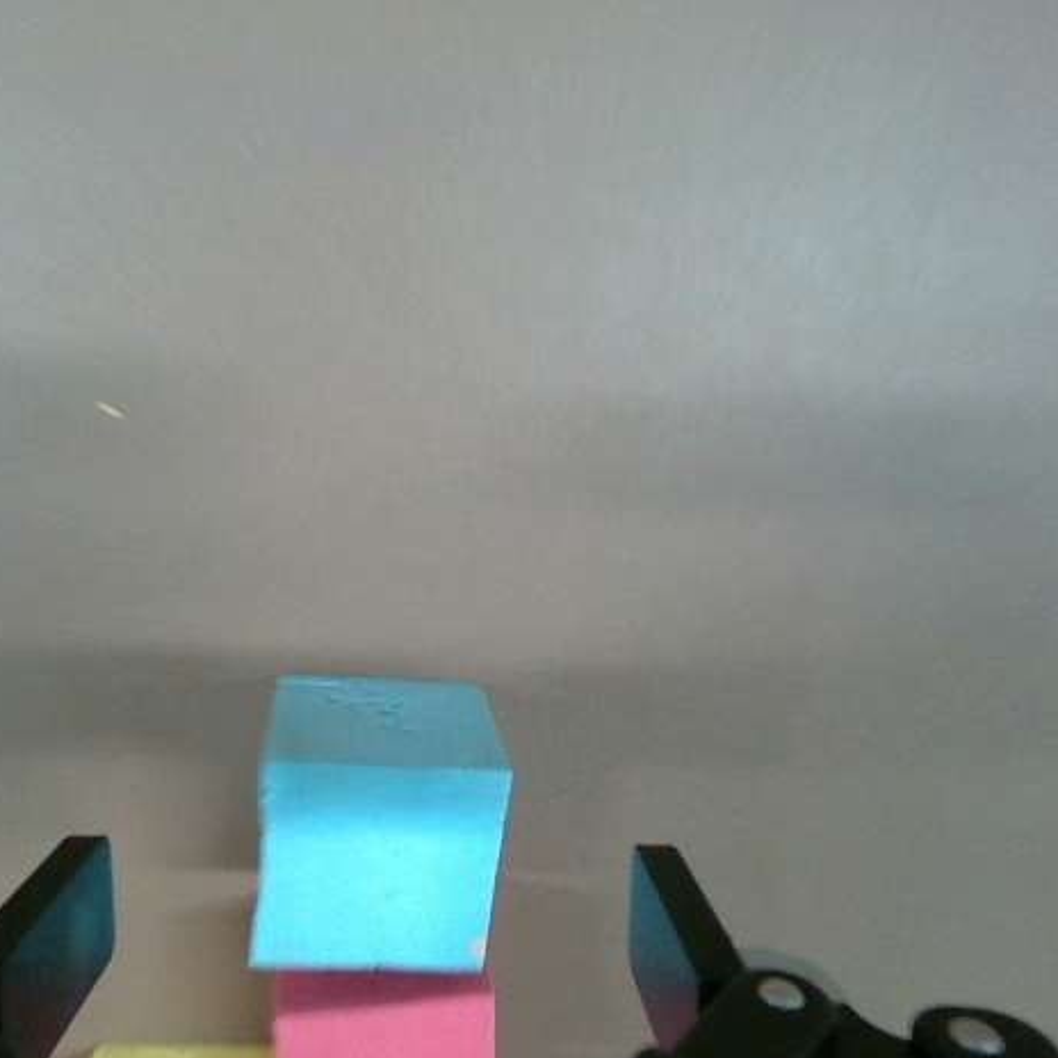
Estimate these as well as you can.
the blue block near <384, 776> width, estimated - 5.7 centimetres.
